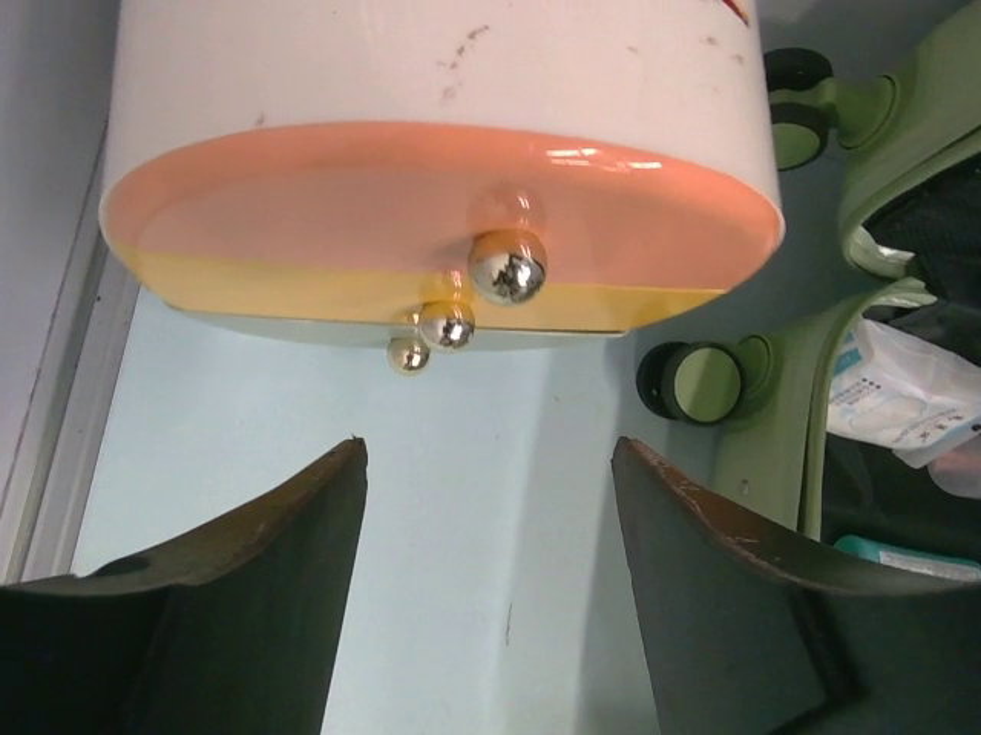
Quick check: width of the wheel seen at 690,383?
~2.7 inches
depth from camera for the wheel seen at 690,383
~14.6 inches
how wide would u say the small shiny knob seen at 506,264 is
~0.9 inches
How far off is the small shiny knob seen at 506,264 from whoever took this picture?
~6.5 inches
